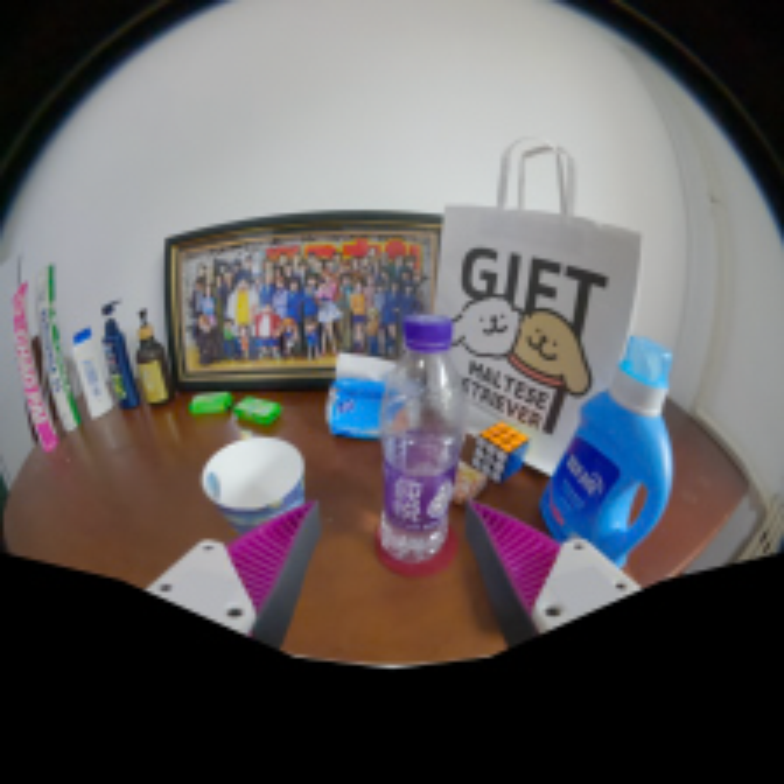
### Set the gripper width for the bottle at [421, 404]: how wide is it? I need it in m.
0.057 metres

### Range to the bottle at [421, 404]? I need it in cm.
19.7 centimetres

